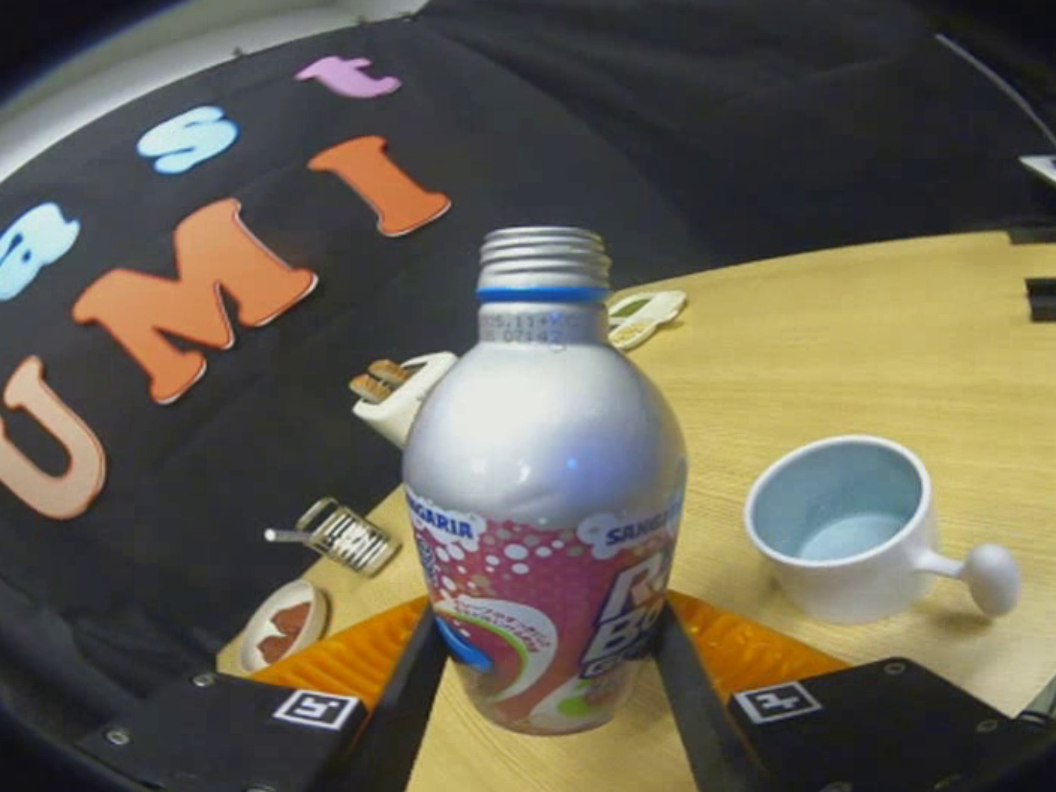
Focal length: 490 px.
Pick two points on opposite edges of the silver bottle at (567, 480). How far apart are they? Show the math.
Actual size ≈ 5.7 cm
Opposite edges: (405, 480), (685, 480)
Size in pixels = 685 - 405 = 280 px
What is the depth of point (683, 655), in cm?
10.1
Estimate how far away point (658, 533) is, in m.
0.097
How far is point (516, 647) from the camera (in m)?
0.102
